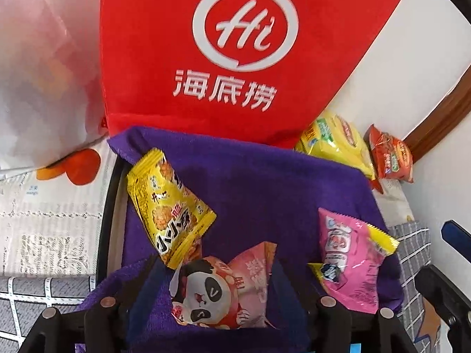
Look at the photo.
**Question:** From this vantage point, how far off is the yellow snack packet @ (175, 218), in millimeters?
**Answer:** 158 mm

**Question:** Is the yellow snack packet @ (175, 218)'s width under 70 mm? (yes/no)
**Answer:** yes

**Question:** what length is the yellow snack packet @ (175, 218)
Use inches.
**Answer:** 3.4 in

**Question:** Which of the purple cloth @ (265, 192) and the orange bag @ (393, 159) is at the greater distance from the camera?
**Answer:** the orange bag

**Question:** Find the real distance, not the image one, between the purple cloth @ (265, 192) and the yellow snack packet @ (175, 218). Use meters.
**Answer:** 0.118 m

